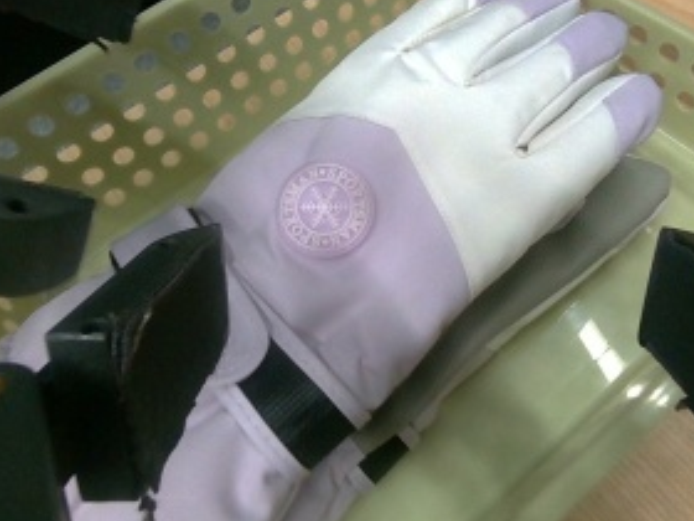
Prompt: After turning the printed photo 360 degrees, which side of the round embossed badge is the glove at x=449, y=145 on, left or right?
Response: right

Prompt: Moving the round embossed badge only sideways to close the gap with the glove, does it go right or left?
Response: right

